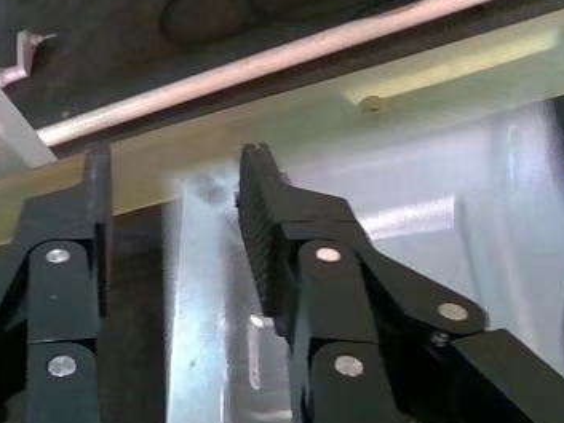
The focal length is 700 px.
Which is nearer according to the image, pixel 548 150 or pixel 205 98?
pixel 548 150

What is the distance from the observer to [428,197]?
9.93 inches

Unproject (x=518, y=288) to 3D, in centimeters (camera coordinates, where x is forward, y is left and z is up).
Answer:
(22.9, -6.9, -2.2)

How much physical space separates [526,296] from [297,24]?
0.776 m

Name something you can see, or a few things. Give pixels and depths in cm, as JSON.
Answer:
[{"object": "plate", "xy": [419, 233], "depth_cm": 24.5}, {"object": "tan side strip", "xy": [449, 75], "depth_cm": 28.0}]

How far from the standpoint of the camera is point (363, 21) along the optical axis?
2.726 ft

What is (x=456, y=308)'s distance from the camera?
11.8 centimetres

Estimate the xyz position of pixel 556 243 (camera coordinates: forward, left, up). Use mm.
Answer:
(237, -82, -9)

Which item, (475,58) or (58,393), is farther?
(475,58)

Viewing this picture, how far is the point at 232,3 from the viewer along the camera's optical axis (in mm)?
1012

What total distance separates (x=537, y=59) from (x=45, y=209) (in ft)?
0.682

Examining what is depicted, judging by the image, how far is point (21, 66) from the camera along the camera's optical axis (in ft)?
3.424

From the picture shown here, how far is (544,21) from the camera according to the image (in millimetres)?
285

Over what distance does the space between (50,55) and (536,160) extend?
3.141 feet

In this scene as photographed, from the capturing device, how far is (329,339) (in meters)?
0.103

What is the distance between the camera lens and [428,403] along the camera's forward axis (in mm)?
115

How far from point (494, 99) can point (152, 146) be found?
0.433ft

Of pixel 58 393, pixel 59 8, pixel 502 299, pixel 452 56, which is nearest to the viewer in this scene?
pixel 58 393
